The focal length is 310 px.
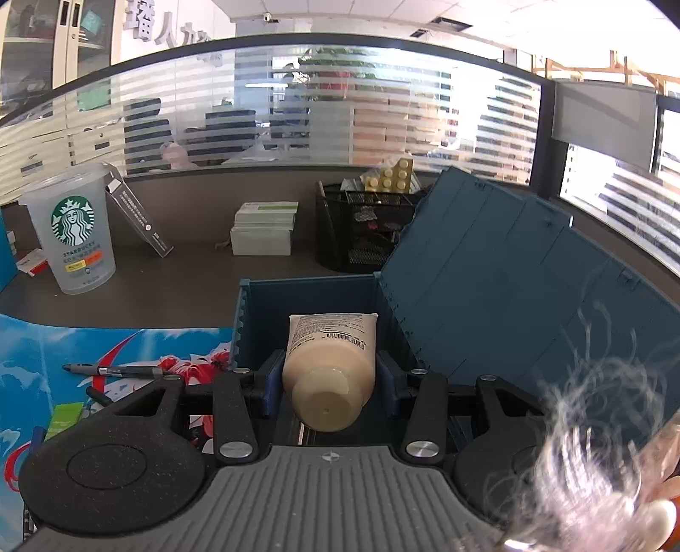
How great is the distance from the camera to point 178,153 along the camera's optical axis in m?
0.458

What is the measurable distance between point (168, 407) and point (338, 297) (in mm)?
190

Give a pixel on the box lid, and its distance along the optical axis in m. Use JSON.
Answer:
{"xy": [502, 272], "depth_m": 0.135}

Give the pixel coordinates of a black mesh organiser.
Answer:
(366, 225)

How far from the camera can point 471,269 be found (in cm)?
15.6

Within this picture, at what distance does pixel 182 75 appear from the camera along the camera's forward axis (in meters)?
0.392

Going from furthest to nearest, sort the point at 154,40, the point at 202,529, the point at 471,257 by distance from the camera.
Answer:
the point at 154,40, the point at 471,257, the point at 202,529

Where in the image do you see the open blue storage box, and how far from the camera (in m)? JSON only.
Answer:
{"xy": [315, 297], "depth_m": 0.249}

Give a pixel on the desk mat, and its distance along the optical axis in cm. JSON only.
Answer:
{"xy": [85, 348], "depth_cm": 28.1}

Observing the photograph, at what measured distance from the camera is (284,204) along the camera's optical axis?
1.598 ft

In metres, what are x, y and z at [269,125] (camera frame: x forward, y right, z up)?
(0.447, -0.090, 0.244)

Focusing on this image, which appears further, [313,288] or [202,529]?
[313,288]

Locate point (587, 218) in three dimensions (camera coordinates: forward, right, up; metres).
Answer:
(0.376, 0.421, 0.102)

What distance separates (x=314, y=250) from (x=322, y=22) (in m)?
4.702

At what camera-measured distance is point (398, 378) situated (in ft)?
0.308

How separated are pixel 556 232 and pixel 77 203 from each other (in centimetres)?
50.0

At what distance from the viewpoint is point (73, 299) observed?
364 millimetres

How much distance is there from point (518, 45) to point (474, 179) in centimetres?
553.5

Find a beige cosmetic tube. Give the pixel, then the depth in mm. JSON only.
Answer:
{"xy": [330, 361], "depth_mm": 104}

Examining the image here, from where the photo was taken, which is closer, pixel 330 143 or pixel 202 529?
pixel 202 529

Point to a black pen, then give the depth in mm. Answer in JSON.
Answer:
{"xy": [113, 370], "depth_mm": 250}

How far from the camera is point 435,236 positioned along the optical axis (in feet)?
0.638

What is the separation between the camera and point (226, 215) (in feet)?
1.671
